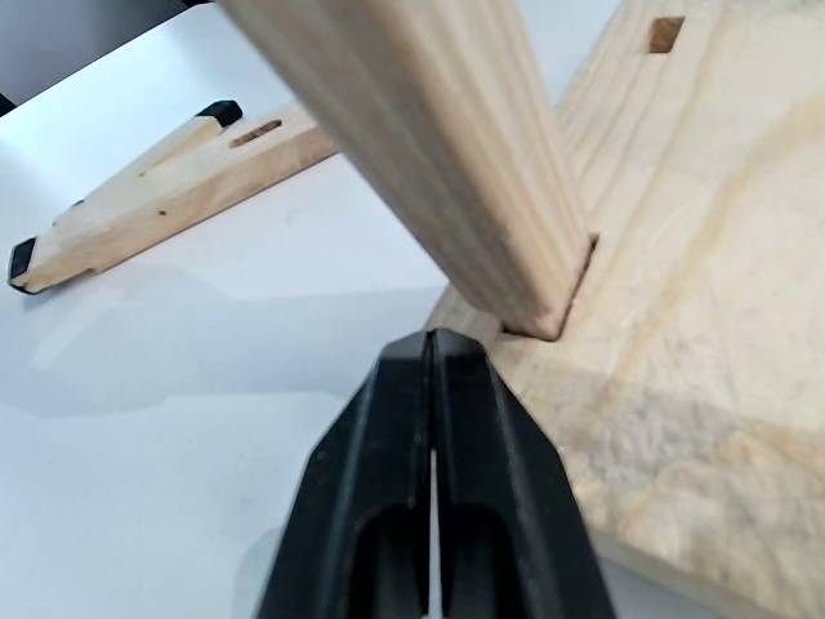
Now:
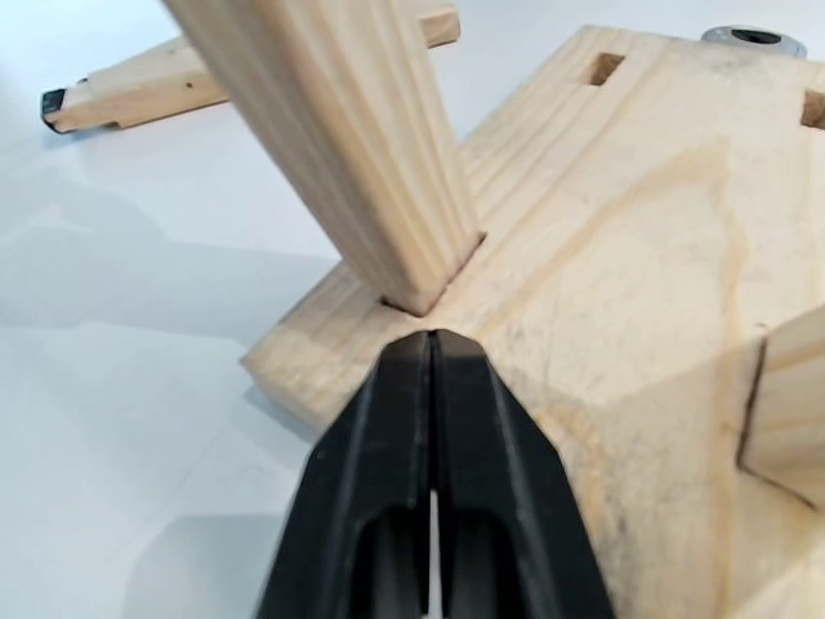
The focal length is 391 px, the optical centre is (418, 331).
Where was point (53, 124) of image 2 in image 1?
[24, 287]
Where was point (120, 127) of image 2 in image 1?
[97, 271]
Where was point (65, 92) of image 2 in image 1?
[34, 242]
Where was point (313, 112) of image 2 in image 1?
moved
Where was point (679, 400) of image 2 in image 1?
out of view
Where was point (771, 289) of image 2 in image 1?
out of view
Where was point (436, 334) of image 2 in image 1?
on the gripper
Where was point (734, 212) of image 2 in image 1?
out of view
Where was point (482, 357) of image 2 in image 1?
on the gripper
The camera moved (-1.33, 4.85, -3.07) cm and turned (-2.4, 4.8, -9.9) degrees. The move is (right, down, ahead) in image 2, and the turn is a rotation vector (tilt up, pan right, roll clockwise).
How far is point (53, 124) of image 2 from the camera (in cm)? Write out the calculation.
Match in image 1: (24, 287)
Lens distortion: small
Corrected for the turn = (24, 287) rotated by (2.4, -4.8, 9.9) degrees = (-36, 188)
Shift in x = -36 - 53 = -89 px
Pixels from centre = -36 - 418 = -454 px
Depth = (focal length * move right - pixels from centre * move ahead) / shift = (391 * (-1.33) - (-454) * (-3.07)) / (-89) = (-520.03 - 1393.78) / (-89) = -1913.81 / (-89) = 21.5 cm
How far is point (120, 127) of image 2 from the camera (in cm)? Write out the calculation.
Match in image 1: (97, 271)
Lens distortion: small
Corrected for the turn = (97, 271) rotated by (2.4, -4.8, 9.9) degrees = (53, 187)
Shift in x = 53 - 120 = -67 px
Pixels from centre = 53 - 418 = -365 px
Depth = (focal length * move right - pixels from centre * move ahead) / shift = (391 * (-1.33) - (-365) * (-3.07)) / (-67) = (-520.03 - 1120.55) / (-67) = -1640.58 / (-67) = 24.5 cm
